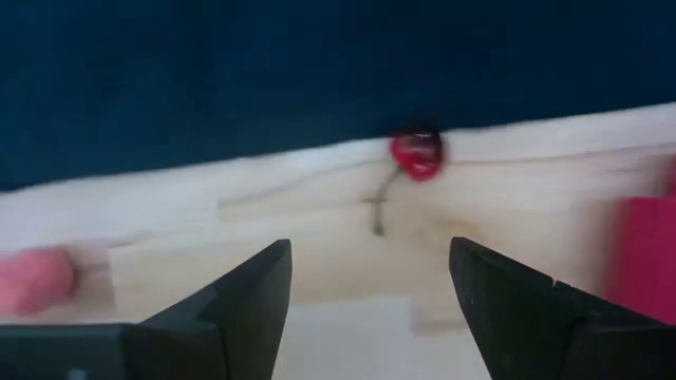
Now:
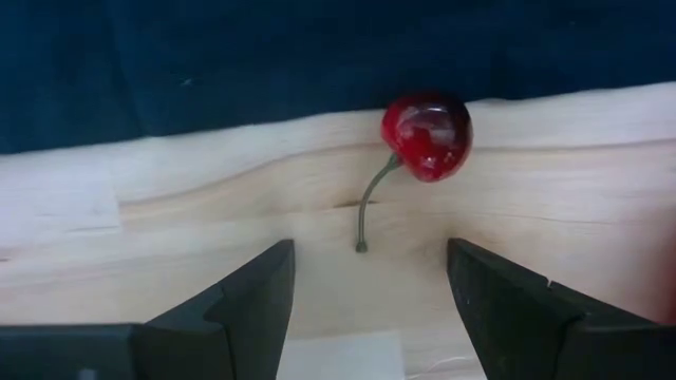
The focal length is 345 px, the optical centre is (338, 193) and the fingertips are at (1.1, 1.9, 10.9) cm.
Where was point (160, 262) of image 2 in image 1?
[243, 242]
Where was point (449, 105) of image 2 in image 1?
[432, 133]
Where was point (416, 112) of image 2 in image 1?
[410, 138]
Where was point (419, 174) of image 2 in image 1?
[414, 178]
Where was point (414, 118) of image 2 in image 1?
[409, 142]
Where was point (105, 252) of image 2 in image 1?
[206, 236]
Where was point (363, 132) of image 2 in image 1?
[375, 152]
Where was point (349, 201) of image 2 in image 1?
[368, 198]
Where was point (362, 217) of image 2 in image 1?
[378, 209]
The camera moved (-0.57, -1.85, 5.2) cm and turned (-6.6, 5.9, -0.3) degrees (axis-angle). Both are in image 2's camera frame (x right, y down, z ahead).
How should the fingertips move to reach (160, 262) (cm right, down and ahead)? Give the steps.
Same point in image 1: (243, 242)
Lens distortion: small
With the camera's turn undone = (243, 242) rotated by (6.6, -5.9, 0.3) degrees = (204, 202)
Disparity in y = 202 - 262 = -60 px
Pixels from centre = 202 - 193 = 9 px
Depth = (focal length × move down - pixels from centre × move ahead) / disparity = (345 × (-1.85) - 9 × 5.2) / (-60) = (-638.25 - 46.8) / (-60) = -685.05 / (-60) = 11.4 cm
Right of the camera = (x - centre x) × depth / focal length = (160 - 338) × 11.4 / 345 = -5.9 cm
Down from the camera = (y - centre y) × depth / focal length = (262 - 193) × 11.4 / 345 = 2.3 cm
Offset = (right, down, depth) - fingertips = (-5.9, 2.3, 11.4) - (1.1, 1.9, 10.9) = (-7.0, 0.4, 0.5) cm
Is that point where the fingertips would close? no
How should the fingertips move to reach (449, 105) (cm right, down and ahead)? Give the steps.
Same point in image 1: (432, 133)
Lens distortion: small
With the camera's turn undone = (432, 133) rotated by (6.6, -5.9, 0.3) degrees = (397, 93)
Disparity in x = 397 - 449 = -52 px
Pixels from centre = 397 - 338 = 59 px
Depth = (focal length × move right - pixels from centre × move ahead) / disparity = (345 × (-0.57) - 59 × 5.2) / (-52) = (-196.65 - 306.8) / (-52) = -503.45 / (-52) = 9.7 cm
Right of the camera = (x - centre x) × depth / focal length = (449 - 338) × 9.7 / 345 = 3.1 cm
Down from the camera = (y - centre y) × depth / focal length = (105 - 193) × 9.7 / 345 = -2.5 cm
Offset = (right, down, depth) - fingertips = (3.1, -2.5, 9.7) - (1.1, 1.9, 10.9) = (2.0, -4.4, -1.2) cm
Is that point where the fingertips would close? no
